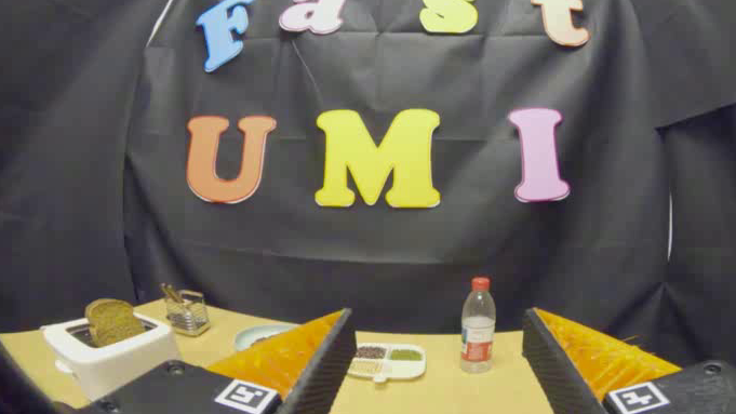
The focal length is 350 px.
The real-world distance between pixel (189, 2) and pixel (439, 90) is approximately 1163 millimeters.
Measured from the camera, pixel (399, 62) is 964 millimeters away.
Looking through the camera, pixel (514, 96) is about 906 millimeters away.
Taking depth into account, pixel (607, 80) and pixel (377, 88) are 727 millimeters apart.
